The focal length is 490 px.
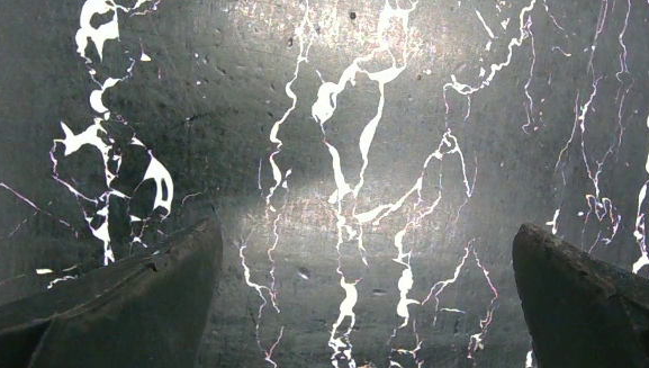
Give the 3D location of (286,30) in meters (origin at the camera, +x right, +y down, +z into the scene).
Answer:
(-0.018, -0.074, 0.235)

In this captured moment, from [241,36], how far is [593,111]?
0.21 metres

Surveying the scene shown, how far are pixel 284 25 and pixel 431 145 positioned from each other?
3.89 inches

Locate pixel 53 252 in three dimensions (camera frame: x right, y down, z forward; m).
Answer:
(-0.123, 0.031, 0.236)

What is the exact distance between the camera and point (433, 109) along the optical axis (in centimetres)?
25.8

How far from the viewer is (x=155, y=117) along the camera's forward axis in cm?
23.2

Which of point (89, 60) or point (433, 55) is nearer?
point (89, 60)

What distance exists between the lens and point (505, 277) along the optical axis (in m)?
0.29

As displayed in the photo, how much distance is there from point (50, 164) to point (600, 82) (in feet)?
0.97

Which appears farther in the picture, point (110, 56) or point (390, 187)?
point (390, 187)

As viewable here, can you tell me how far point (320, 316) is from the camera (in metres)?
0.27

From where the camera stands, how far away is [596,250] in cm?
29.8

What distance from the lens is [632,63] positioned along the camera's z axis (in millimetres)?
276

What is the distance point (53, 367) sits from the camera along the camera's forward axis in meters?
0.08

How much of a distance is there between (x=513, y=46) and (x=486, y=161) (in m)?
0.07

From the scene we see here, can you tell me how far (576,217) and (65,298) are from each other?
28.5 cm

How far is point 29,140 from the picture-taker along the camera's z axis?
0.735 feet

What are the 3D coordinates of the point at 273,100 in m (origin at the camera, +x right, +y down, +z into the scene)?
(-0.024, -0.041, 0.241)

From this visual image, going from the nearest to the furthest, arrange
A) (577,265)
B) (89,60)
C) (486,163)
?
1. (577,265)
2. (89,60)
3. (486,163)

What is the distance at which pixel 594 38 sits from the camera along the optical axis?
0.27 m

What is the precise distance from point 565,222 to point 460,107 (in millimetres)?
104

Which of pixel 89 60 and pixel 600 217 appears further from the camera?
pixel 600 217

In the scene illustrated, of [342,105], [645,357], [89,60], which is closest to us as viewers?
[645,357]
